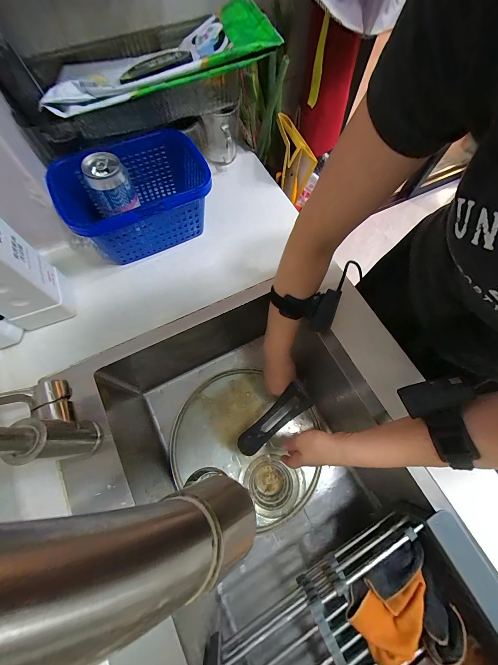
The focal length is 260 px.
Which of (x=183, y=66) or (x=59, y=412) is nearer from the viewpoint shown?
(x=59, y=412)

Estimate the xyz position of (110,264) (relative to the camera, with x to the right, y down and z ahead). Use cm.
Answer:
(-24.7, -12.0, 46.4)

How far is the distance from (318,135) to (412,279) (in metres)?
0.495

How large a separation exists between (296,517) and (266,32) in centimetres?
79.5

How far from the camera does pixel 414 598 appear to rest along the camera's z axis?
35.0 centimetres

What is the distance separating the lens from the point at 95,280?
450 millimetres

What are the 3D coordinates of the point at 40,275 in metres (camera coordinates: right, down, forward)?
(-0.288, -0.078, 0.360)

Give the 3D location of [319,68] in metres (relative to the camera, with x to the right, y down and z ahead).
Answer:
(0.145, -0.542, 0.534)

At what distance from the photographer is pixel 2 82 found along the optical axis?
0.352 m

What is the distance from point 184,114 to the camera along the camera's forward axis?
435 millimetres

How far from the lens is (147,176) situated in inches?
18.50

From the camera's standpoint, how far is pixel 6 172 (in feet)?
1.013

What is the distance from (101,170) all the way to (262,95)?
38.3cm

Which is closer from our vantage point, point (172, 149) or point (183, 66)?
point (183, 66)

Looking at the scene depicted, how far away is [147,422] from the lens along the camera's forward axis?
0.543 m

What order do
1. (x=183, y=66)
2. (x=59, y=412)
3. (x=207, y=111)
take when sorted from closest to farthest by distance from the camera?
(x=59, y=412), (x=183, y=66), (x=207, y=111)

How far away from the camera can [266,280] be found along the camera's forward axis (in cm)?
47.5

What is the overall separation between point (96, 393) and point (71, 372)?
0.055 meters

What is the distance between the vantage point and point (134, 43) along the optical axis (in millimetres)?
428

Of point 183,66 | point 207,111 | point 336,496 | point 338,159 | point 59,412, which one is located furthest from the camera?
point 336,496

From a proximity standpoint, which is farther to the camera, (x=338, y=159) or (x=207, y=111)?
(x=207, y=111)

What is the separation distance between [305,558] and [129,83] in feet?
2.655

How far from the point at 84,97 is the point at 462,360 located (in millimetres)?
625
